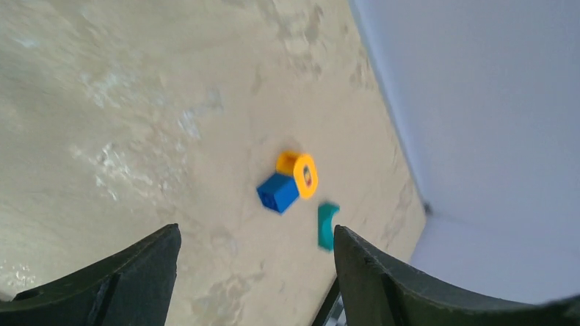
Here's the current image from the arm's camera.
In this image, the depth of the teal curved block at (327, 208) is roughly 49.3 cm.
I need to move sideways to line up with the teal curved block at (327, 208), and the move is 9.3 cm to the right.
